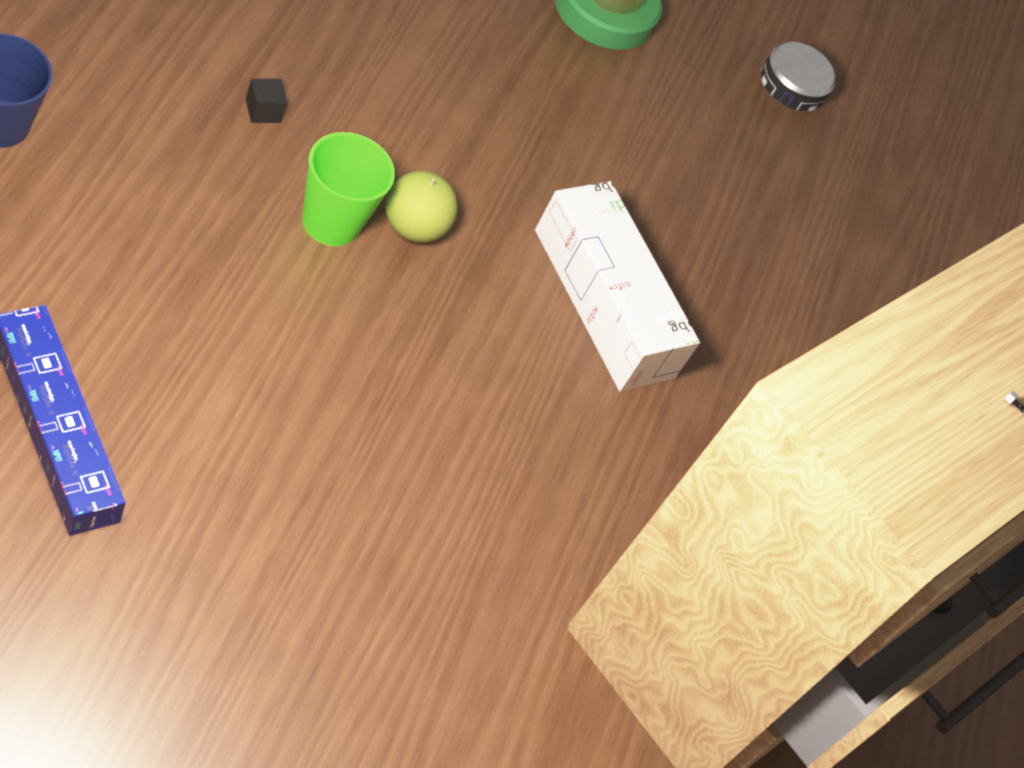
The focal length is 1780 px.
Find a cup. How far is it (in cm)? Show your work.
Location: (348, 177)
Edge pixels: (342, 245), (355, 134)
Apparent size = √((355 - 342)² + (245 - 134)²) = 112 px
Physical size ≈ 11.1 cm
Depth = focal length × physical size / apparent size = 1780 × 11.1 / 112 = 176.4 cm
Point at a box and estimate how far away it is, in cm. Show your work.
Location: (59, 421)
Edge pixels: (28, 430), (87, 408)
Apparent size = √((87 - 28)² + (430 - 408)²) = 63 px
Physical size ≈ 5.4 cm
Depth = focal length × physical size / apparent size = 1780 × 5.4 / 63 = 152.6 cm
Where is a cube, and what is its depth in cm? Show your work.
Location: (266, 100)
Edge pixels: (266, 79), (266, 122)
Apparent size = 122 - 79 = 43 px
Physical size ≈ 4.4 cm
Depth = focal length × physical size / apparent size = 1780 × 4.4 / 43 = 182.1 cm
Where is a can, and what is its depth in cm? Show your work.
Location: (798, 76)
Edge pixels: (768, 58), (828, 95)
Apparent size = √((828 - 768)² + (95 - 58)²) = 70 px
Physical size ≈ 8.3 cm
Depth = focal length × physical size / apparent size = 1780 × 8.3 / 70 = 211.1 cm
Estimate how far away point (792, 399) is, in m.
1.304
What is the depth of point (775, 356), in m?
1.888
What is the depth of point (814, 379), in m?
1.321
